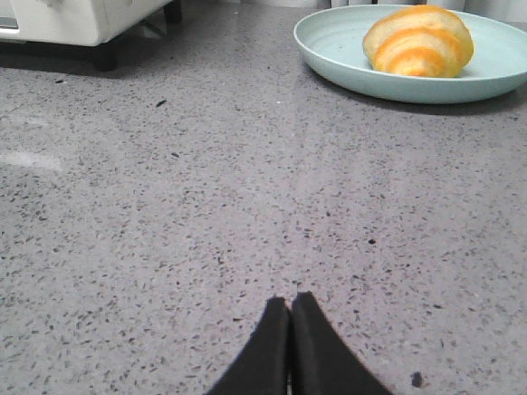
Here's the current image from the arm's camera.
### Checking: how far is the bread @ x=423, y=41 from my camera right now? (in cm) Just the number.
32.1

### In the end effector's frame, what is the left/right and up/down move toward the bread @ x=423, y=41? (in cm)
right 9.6 / up 7.0

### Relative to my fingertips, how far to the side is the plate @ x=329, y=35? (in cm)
right 3.9

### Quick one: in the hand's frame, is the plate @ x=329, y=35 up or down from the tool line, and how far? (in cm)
up 7.5

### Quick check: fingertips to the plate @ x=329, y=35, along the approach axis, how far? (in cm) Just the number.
35.8

